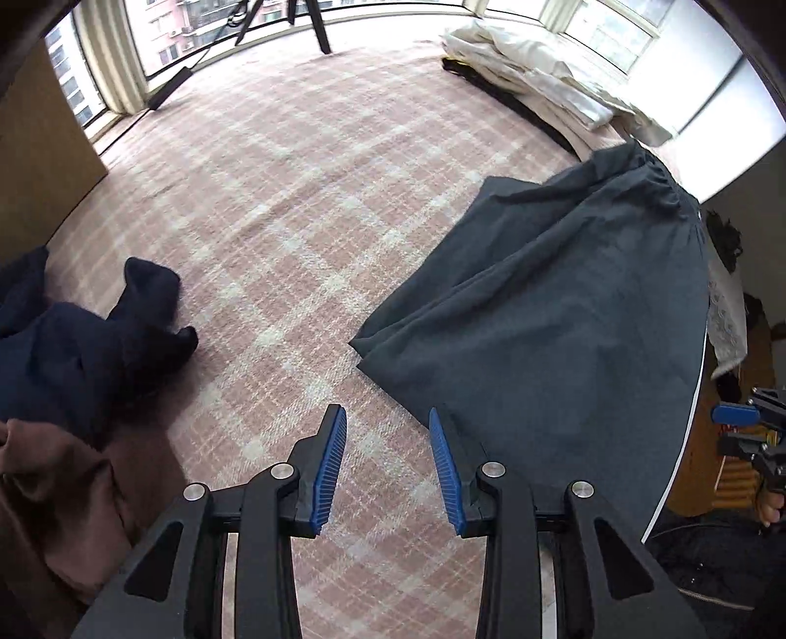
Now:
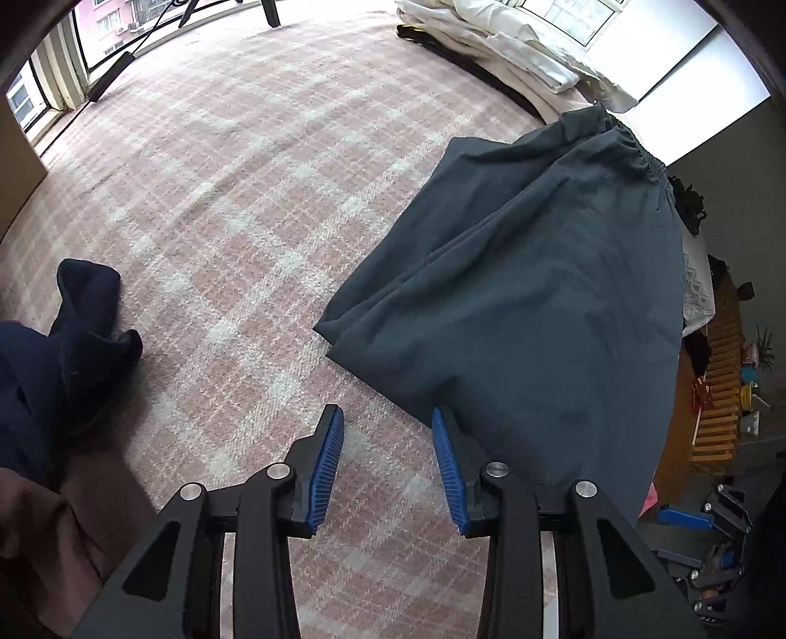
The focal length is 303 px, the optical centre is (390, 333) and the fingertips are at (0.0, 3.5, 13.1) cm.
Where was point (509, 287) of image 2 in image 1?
[525, 319]
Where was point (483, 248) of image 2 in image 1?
[503, 283]
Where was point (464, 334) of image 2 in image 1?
[482, 359]
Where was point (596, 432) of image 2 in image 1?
[603, 460]
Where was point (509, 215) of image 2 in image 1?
[531, 253]
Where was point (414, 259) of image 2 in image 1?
[442, 289]
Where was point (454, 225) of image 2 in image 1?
[480, 260]
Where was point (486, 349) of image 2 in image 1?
[502, 373]
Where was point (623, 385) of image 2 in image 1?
[633, 419]
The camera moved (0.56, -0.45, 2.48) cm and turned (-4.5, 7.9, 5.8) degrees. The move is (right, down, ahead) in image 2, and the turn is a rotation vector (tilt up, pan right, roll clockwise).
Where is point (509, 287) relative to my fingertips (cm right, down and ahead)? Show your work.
In image 1: (525, 319)
Lens distortion: too large to triangulate
Estimated depth ≈ 15.0 cm
Right of the camera ≈ 6.3 cm
Down from the camera ≈ -2.5 cm
Offset = (right, down, depth) - fingertips = (6.3, -2.5, 15.0) - (0.0, 3.5, 13.1) = (6.3, -6.0, 1.9) cm
Between the fingers? no
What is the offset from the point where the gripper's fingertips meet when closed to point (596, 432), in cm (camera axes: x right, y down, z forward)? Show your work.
In image 1: (603, 460)
Lens distortion: too large to triangulate
Estimated depth ≈ 14.3 cm
Right of the camera ≈ 12.3 cm
Down from the camera ≈ 5.9 cm
Offset = (right, down, depth) - fingertips = (12.3, 5.9, 14.3) - (0.0, 3.5, 13.1) = (12.3, 2.4, 1.2) cm
Between the fingers? no
